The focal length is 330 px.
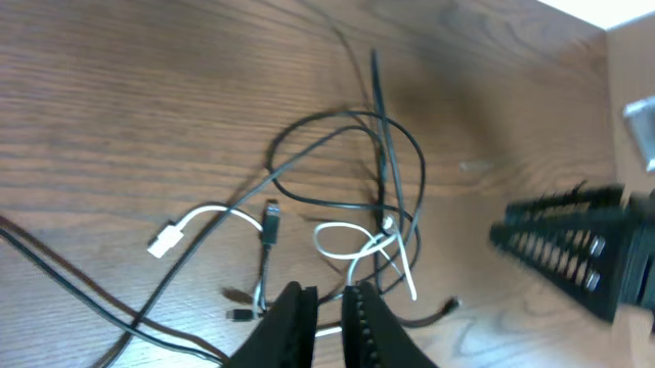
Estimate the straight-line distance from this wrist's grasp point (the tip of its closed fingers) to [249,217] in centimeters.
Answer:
23.6

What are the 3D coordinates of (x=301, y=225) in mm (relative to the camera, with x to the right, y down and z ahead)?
(-30, 43, 347)

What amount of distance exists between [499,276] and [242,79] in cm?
46.8

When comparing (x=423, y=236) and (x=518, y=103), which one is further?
(x=518, y=103)

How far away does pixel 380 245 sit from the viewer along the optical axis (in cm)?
39.9

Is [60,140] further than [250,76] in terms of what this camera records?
No

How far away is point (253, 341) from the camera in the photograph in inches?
2.45

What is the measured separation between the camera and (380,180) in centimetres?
40.1

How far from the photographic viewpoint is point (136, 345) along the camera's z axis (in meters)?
0.268

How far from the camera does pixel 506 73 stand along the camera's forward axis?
550mm

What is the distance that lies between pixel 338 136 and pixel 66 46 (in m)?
0.251

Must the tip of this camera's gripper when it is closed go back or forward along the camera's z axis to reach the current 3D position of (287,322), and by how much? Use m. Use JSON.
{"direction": "back", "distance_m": 0.025}

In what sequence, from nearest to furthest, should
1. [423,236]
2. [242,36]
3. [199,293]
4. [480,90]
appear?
[199,293], [242,36], [423,236], [480,90]

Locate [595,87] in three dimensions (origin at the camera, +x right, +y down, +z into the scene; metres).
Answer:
(0.576, -0.211, 0.715)

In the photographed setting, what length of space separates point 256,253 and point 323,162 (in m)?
0.119

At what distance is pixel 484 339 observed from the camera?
48.9cm

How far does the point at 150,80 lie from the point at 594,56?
2.864 feet

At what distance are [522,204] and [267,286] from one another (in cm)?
24.3

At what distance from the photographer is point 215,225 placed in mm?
301

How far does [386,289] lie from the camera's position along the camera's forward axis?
39.8 cm

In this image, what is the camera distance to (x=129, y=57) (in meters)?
0.275

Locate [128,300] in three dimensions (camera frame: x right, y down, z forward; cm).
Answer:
(-16.3, 9.4, 26.6)

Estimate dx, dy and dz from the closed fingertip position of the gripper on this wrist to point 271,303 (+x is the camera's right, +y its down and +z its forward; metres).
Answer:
(-0.056, 0.083, 0.231)

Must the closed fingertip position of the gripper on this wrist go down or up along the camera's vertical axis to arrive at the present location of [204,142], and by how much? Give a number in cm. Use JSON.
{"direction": "up", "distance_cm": 7.2}

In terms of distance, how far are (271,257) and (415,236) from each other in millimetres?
194

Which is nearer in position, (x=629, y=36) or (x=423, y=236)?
(x=423, y=236)

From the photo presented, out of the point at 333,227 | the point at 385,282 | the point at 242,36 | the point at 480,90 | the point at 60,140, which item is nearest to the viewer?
the point at 60,140
